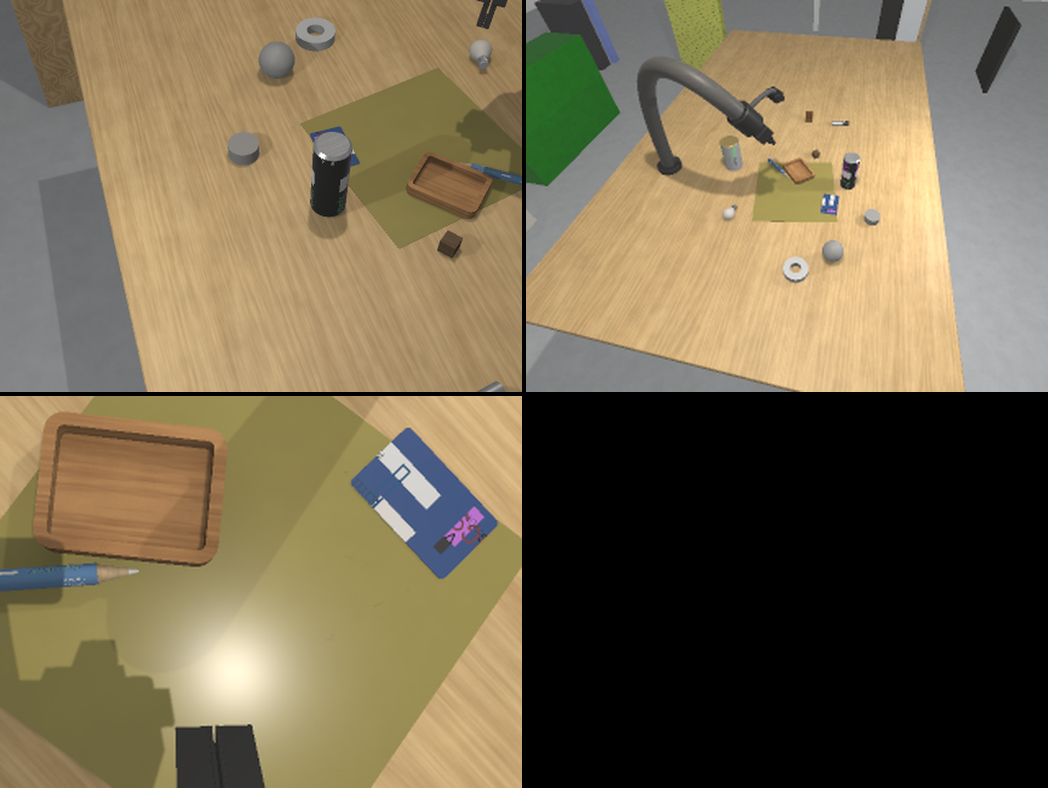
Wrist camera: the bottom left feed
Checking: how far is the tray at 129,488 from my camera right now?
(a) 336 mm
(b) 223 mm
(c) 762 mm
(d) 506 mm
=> (a)
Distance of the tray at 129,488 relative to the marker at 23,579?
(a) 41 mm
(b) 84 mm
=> (b)
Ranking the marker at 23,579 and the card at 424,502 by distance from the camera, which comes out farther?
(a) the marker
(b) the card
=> (b)
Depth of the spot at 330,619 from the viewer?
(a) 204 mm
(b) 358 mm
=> (b)
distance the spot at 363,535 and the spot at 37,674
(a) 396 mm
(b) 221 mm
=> (b)
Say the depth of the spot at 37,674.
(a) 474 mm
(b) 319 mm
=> (b)
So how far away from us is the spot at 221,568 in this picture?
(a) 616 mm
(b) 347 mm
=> (b)
